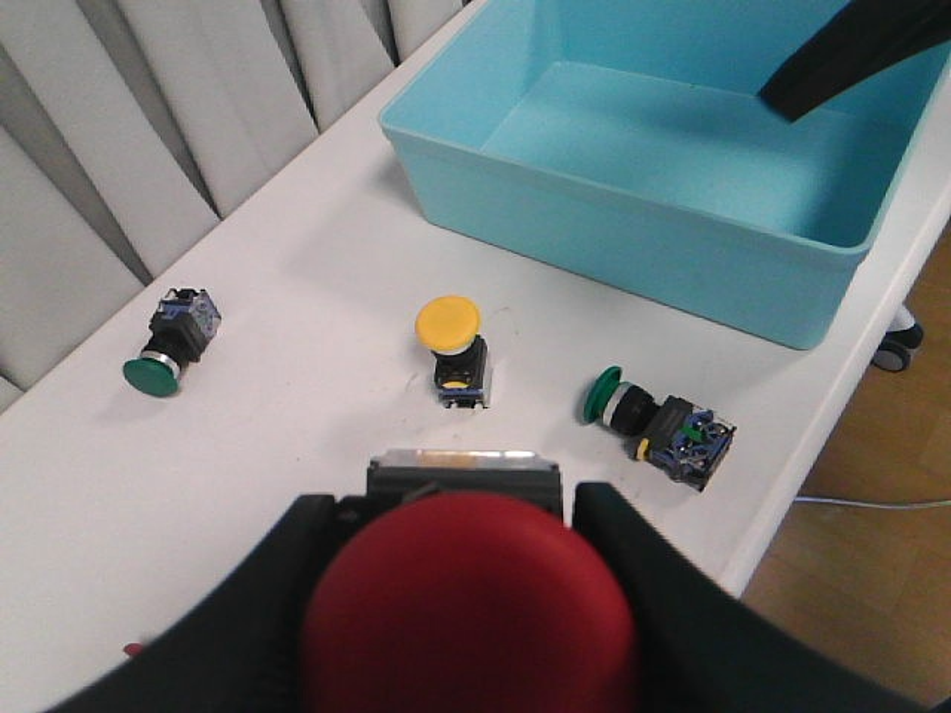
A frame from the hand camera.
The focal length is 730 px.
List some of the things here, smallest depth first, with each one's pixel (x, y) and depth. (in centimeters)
1. yellow push button: [446, 324], 40.8 cm
2. green push button: [604, 388], 41.4 cm
3. green push button: [149, 376], 48.5 cm
4. gray curtain: [130, 129], 49.9 cm
5. light blue plastic bin: [632, 146], 56.9 cm
6. black caster wheel: [896, 351], 122.9 cm

